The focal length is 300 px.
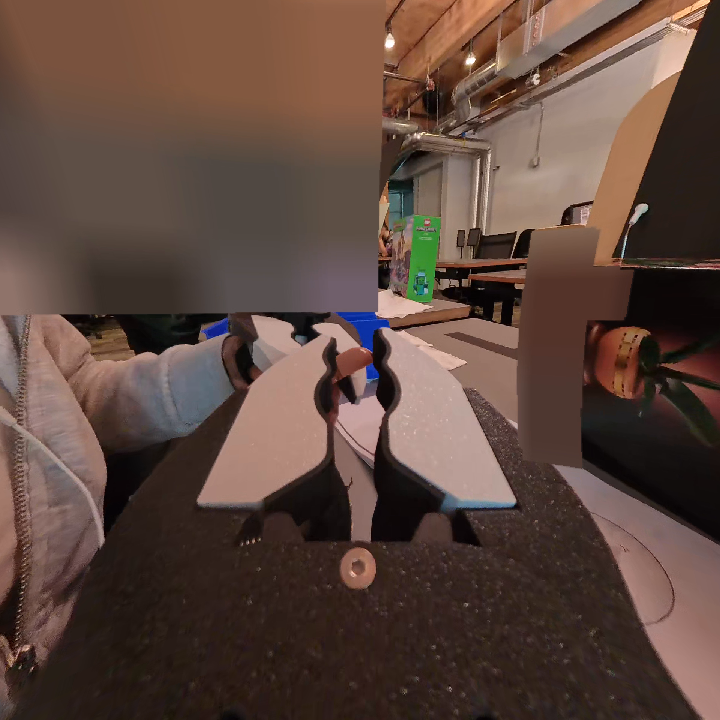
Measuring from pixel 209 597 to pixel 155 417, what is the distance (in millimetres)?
314

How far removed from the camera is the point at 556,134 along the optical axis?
433.3 centimetres

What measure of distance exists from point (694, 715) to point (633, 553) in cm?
24.9

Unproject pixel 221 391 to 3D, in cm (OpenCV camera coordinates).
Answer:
(-13.8, 3.2, 30.1)

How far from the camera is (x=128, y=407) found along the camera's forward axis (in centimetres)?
29.7

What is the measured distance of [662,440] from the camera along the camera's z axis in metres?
0.24

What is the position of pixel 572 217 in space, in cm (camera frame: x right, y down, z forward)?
(188.9, -126.3, 268.1)

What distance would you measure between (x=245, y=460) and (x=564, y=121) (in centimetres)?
606.0

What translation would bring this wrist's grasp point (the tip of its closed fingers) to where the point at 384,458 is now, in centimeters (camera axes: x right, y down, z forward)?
(0.7, 3.4, -7.1)

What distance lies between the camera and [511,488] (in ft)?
0.22

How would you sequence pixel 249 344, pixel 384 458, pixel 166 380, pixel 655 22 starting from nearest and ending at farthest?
pixel 384 458 → pixel 249 344 → pixel 166 380 → pixel 655 22

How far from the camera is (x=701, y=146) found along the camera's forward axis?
11.63 inches

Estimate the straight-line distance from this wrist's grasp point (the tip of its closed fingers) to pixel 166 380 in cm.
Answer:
24.7

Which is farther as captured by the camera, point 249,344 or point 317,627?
point 249,344

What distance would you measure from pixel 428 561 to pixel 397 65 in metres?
6.01

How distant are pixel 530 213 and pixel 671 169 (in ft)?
18.32

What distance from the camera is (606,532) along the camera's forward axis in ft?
0.76

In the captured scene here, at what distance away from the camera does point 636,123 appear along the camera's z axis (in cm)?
34.5

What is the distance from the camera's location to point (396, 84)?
435.8 centimetres

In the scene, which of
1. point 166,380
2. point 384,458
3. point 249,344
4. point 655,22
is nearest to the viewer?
point 384,458

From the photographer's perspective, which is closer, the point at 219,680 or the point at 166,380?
the point at 219,680

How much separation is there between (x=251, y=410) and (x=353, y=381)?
0.288ft

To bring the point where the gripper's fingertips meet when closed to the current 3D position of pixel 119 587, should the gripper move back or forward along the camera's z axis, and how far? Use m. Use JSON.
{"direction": "back", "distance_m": 0.093}

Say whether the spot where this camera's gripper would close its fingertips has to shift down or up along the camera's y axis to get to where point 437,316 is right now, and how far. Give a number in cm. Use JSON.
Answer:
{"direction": "up", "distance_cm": 11.6}

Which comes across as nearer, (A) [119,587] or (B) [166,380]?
(A) [119,587]

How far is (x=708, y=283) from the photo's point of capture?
20.4 cm

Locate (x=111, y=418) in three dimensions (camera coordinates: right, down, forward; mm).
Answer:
(-244, 57, 297)
